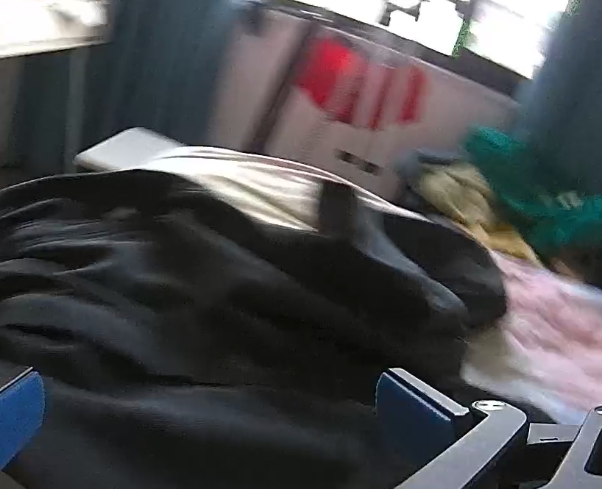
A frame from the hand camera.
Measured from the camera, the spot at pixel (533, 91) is 5.9 ft away.
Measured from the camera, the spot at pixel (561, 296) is 2.8 ft away.
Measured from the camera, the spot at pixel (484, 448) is 0.3 ft away.
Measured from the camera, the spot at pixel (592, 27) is 5.4 ft away.
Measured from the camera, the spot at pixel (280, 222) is 2.3 ft away.
